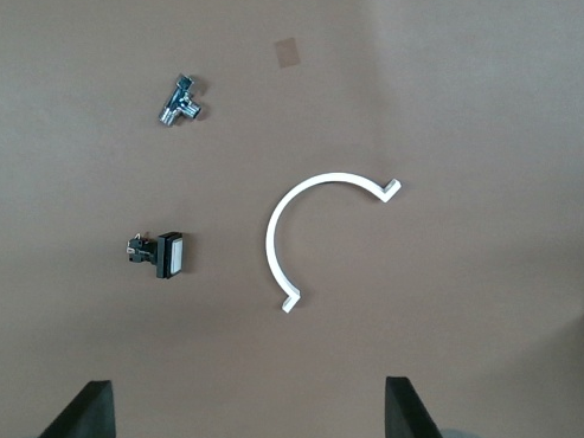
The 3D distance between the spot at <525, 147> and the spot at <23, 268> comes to 24.3 inches.
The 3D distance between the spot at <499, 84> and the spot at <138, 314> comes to 19.8 inches.
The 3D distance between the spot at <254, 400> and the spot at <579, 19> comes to 22.7 inches.
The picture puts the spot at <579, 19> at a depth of 19.4 inches.
